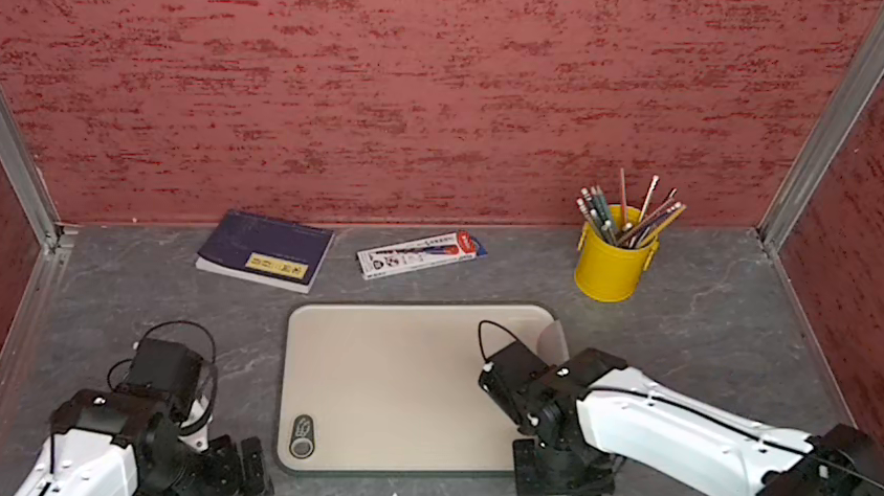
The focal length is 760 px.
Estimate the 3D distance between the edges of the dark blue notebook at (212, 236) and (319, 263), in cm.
17.8
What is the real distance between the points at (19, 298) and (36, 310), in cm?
6.1
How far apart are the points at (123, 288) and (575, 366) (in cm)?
74.1
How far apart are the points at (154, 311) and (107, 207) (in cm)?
23.7
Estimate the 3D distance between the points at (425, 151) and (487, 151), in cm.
9.4
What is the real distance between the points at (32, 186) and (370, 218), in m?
0.53
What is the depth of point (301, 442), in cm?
98.5
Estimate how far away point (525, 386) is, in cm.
73.7
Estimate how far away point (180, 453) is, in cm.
69.2
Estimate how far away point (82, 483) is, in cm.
53.1
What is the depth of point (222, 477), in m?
0.74
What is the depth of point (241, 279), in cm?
116.2
